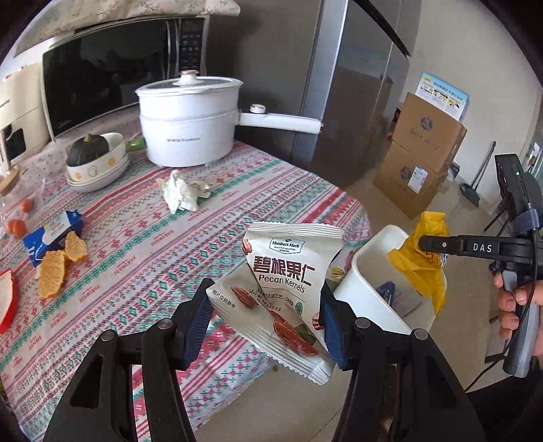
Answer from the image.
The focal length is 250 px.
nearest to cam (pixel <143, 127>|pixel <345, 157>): Pixel <143, 127>
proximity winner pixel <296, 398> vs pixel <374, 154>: Pixel <296, 398>
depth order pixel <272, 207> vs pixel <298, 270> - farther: Pixel <272, 207>
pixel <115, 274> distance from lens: 230 millimeters
